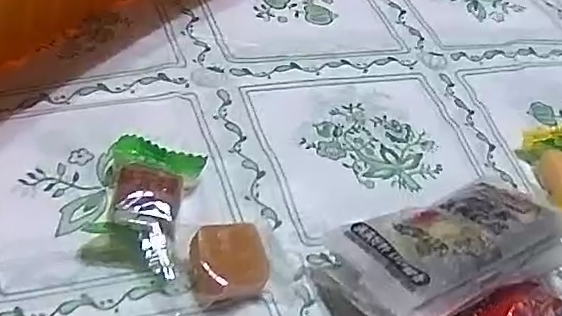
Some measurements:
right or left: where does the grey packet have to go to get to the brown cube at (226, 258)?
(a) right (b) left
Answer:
b
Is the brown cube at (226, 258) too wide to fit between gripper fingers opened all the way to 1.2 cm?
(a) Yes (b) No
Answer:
a
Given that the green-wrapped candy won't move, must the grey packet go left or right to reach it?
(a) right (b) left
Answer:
b
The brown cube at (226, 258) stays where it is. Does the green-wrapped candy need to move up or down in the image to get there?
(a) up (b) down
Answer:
b
